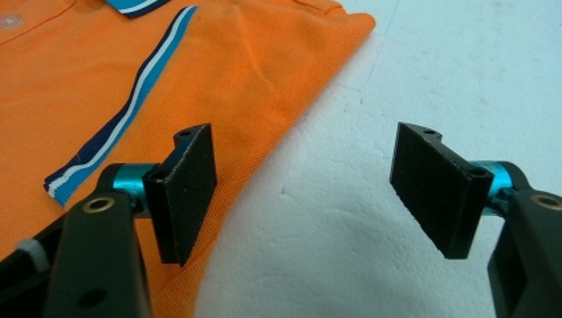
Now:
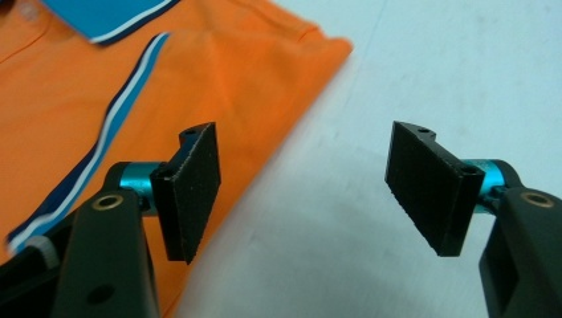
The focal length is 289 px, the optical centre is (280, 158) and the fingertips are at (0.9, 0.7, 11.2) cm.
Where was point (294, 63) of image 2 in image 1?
[321, 34]
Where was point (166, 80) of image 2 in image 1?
[196, 46]
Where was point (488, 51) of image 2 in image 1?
[505, 31]
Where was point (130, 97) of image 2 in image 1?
[161, 60]
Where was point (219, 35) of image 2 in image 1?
[247, 7]
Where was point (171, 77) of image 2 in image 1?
[201, 43]
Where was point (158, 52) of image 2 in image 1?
[188, 21]
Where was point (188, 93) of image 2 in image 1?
[218, 58]
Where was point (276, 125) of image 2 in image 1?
[306, 86]
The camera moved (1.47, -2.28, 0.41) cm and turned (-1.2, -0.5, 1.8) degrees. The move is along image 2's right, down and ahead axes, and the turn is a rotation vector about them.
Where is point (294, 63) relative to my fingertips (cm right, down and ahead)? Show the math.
Same point in image 1: (321, 34)
Lens distortion: small
With the camera's turn undone = (321, 34) rotated by (1.2, 0.5, -1.8) degrees = (320, 25)
Disparity in y = 25 - 63 = -38 px
Pixels from centre = 25 - 158 = -133 px
Depth = (focal length * move down - pixels from centre * move ahead) / disparity = (289 * (-2.28) - (-133) * 0.41) / (-38) = (-658.92 - (-54.53)) / (-38) = -604.39 / (-38) = 15.9 cm
Right of the camera = (x - centre x) * depth / focal length = (294 - 280) * 15.9 / 289 = 0.8 cm
Down from the camera = (y - centre y) * depth / focal length = (63 - 158) * 15.9 / 289 = -5.2 cm
From the fingertips = (right, down, depth) - fingertips = (0.8, -5.2, 15.9) - (0.9, 0.7, 11.2) = (-0.1, -5.9, 4.7) cm
Would closing now pinch that exact spot? no
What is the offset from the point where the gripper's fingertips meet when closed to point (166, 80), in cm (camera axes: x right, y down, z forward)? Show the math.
Same point in image 1: (196, 46)
Lens distortion: small
With the camera's turn undone = (196, 46) rotated by (1.2, 0.5, -1.8) degrees = (194, 42)
Disparity in y = 42 - 80 = -38 px
Pixels from centre = 42 - 158 = -116 px
Depth = (focal length * move down - pixels from centre * move ahead) / disparity = (289 * (-2.28) - (-116) * 0.41) / (-38) = (-658.92 - (-47.56)) / (-38) = -611.36 / (-38) = 16.1 cm
Right of the camera = (x - centre x) * depth / focal length = (166 - 280) * 16.1 / 289 = -6.4 cm
Down from the camera = (y - centre y) * depth / focal length = (80 - 158) * 16.1 / 289 = -4.3 cm
From the fingertips = (right, down, depth) - fingertips = (-6.4, -4.3, 16.1) - (0.9, 0.7, 11.2) = (-7.3, -5.0, 4.9) cm
Would closing now pinch that exact spot? no
